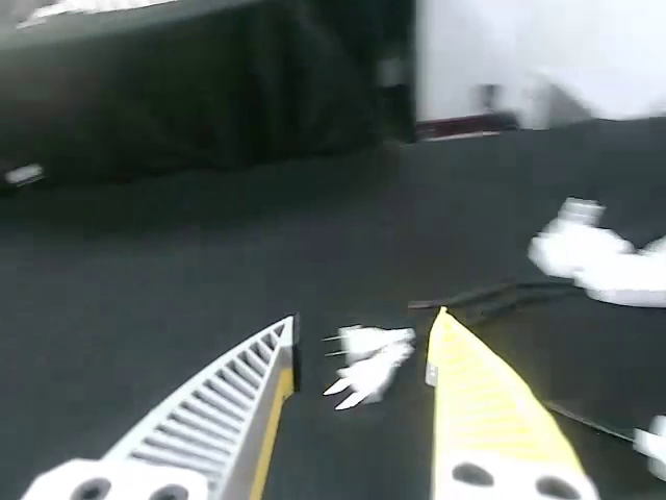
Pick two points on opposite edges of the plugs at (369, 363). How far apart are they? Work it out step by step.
Physical span ≈ 4.9 cm
Opposite edges: (367, 403), (371, 327)
Apparent span = √((371 - 367)² + (403 - 327)²) = 76 px
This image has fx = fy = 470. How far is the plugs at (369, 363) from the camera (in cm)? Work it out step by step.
Distance = focal length · physical span / apparent span = 470 · 4.9 / 76 = 30.3 cm
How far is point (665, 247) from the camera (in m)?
0.355
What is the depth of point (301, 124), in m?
0.464
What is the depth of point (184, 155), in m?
0.476
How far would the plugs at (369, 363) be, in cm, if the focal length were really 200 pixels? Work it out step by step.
Distance = focal length · physical span / apparent span = 200 · 4.9 / 76 = 12.9 cm
